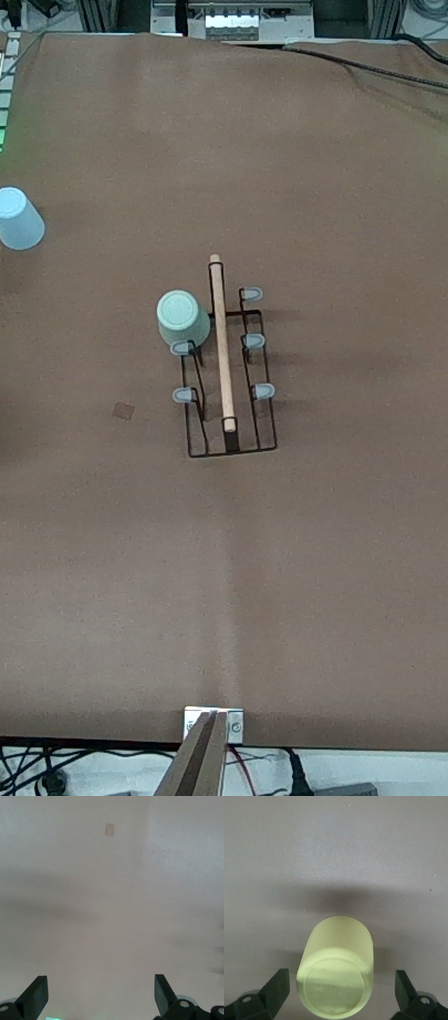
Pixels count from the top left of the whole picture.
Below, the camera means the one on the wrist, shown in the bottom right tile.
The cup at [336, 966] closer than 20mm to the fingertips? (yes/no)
no
